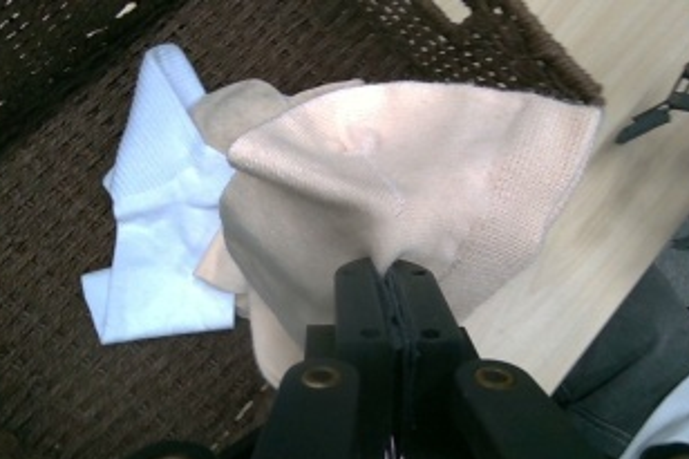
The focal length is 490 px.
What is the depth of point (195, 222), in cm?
32.0
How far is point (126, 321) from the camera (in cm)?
30.6
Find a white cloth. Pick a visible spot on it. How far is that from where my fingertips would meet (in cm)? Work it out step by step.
Where the fingertips would meet: at (374, 301), depth ≈ 11.4 cm
White cloth: at (150, 301), depth ≈ 31.1 cm
Ahead = object depth - fingertip depth = 31.1 - 11.4 = 19.7 cm
Right of the fingertips ≈ -12.7 cm
Down from the fingertips ≈ 1.3 cm
Straight-line distance = sqrt(ahead^2 + right^2 + down^2) = sqrt(19.7^2 + (-12.7)^2 + 1.3^2) = 23.5 cm
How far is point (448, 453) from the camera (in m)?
0.08
